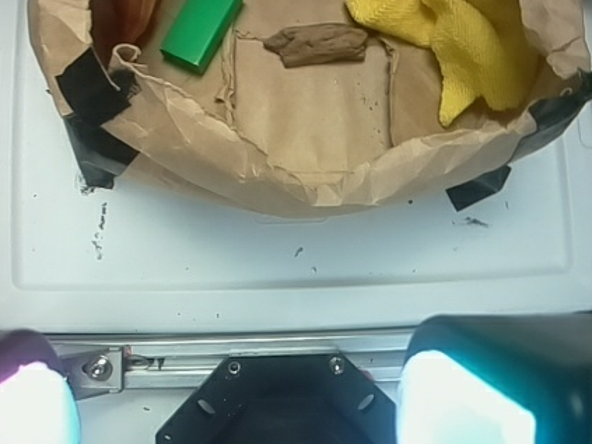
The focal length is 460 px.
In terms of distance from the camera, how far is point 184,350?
0.912ft

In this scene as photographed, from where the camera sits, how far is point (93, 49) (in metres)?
0.163

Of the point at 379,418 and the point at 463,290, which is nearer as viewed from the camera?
the point at 379,418

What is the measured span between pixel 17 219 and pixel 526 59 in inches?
12.37

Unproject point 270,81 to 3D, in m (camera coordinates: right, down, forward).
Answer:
(-0.015, -0.090, 0.295)

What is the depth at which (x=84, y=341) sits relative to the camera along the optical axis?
10.73 inches

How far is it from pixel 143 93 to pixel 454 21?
0.195 m

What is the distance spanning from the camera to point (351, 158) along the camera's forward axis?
300 millimetres

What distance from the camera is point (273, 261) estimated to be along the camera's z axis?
0.290 m

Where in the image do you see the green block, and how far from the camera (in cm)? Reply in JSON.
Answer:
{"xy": [202, 18], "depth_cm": 27.4}

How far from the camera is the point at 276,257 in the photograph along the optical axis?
0.291 metres

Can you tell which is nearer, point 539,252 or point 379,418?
point 379,418

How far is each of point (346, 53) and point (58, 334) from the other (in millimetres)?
255

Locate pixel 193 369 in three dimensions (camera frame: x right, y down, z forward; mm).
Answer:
(-61, 90, 278)

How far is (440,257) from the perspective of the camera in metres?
0.306

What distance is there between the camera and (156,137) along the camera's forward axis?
174 mm

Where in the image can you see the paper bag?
[323, 168]

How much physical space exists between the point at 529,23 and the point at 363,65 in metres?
0.115
